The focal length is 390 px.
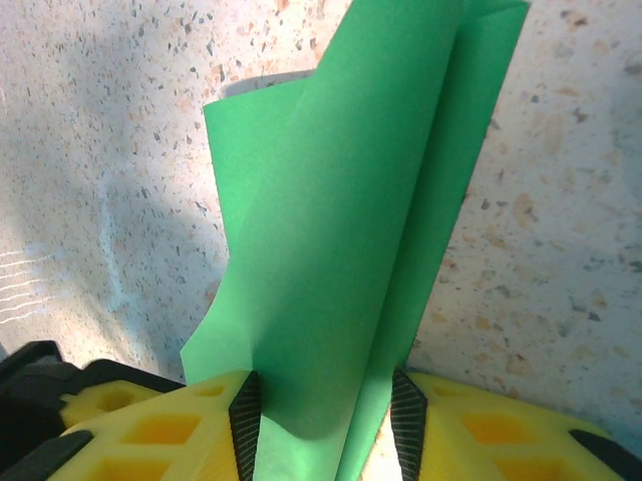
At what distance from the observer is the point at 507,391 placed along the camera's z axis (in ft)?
0.251

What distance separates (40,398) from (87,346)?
14.8 cm

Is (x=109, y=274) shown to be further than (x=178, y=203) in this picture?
Yes

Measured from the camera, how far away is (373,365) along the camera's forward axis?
3.60 inches

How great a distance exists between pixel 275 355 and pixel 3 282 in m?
0.455

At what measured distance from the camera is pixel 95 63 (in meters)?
0.162

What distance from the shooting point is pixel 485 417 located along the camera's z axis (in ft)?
0.231

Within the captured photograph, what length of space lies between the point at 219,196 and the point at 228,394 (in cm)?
6.0

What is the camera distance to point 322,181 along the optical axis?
0.242 feet

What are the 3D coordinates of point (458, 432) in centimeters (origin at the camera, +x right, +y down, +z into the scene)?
(2.2, 3.0, 6.3)

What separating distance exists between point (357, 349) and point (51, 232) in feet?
0.828

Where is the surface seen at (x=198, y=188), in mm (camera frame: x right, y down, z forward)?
(-42, -19, 132)

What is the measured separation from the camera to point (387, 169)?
7.0 centimetres

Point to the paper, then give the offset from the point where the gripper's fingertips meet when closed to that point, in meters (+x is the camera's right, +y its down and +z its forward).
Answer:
(351, 230), offset (0.004, -0.037, -0.018)

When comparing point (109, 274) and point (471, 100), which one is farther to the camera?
point (109, 274)

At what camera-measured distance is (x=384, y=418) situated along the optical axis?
0.098m

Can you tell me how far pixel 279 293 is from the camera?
83mm
